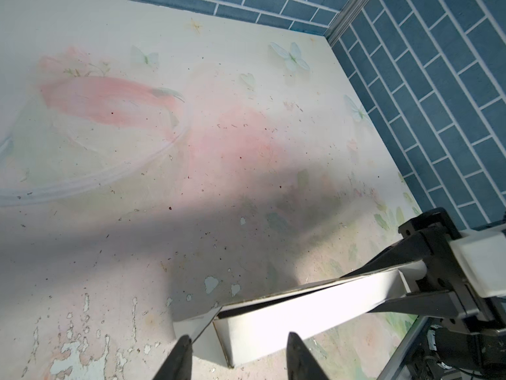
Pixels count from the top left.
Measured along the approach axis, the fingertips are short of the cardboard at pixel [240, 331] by 2.8 cm.
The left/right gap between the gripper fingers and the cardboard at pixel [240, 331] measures 0.3 cm to the right.
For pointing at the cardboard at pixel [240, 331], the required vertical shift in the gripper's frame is down.
